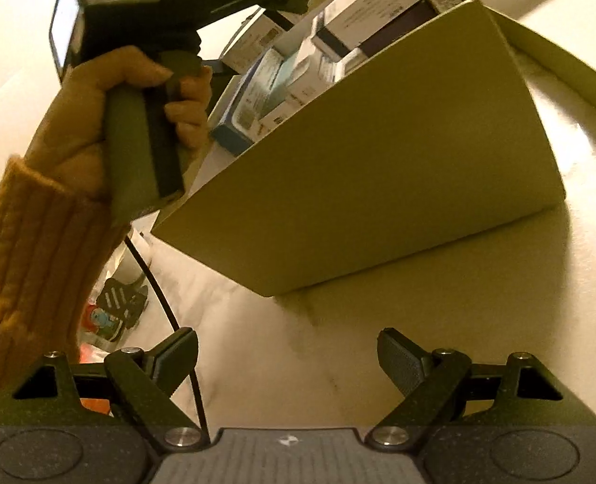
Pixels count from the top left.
<question>i need the depth for the spot at (221, 408)
Roughly is fine.</question>
<answer>roughly 11 inches</answer>
<question>Distance of the spot at (562, 273) from the lens? Roughly is fine.</question>
<answer>roughly 5 inches</answer>
<question>Tell me whether the spot at (482, 226) is closer to the camera than the spot at (561, 234). Yes or no?</question>
<answer>no</answer>
